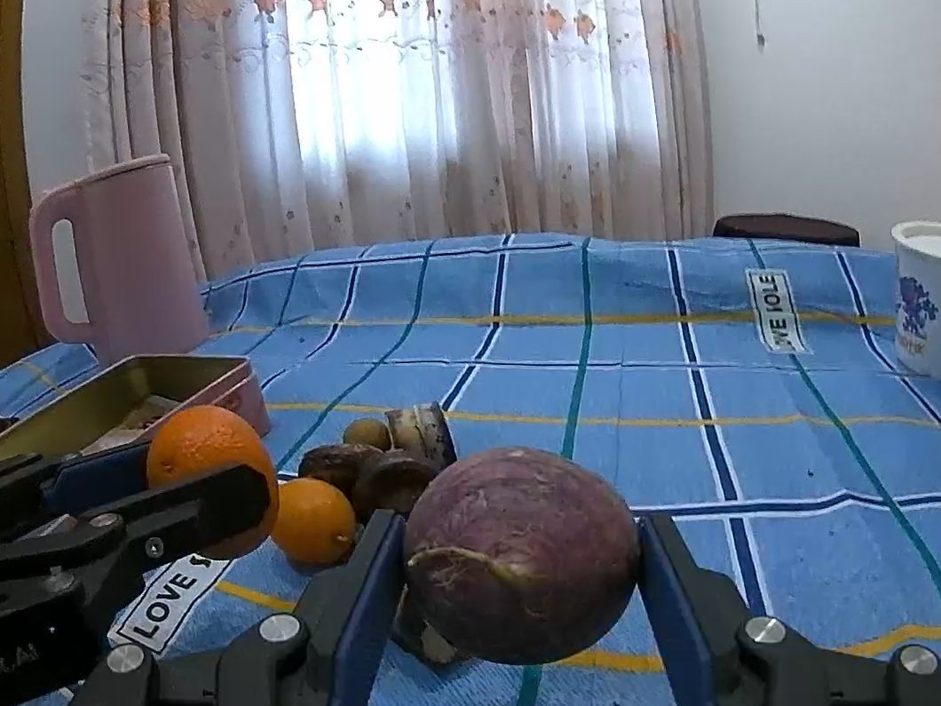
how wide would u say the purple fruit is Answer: Approx. 0.047 m.
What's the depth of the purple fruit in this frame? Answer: Approx. 0.093 m.
